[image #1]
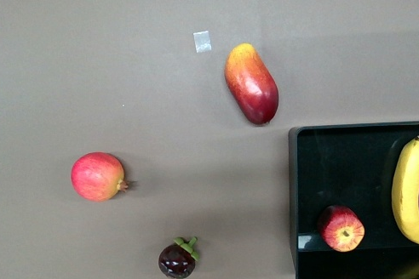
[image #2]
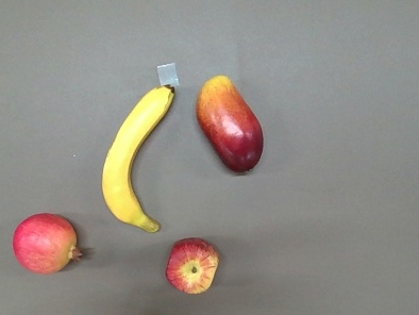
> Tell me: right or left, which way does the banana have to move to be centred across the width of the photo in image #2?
Right.
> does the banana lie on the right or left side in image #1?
Right.
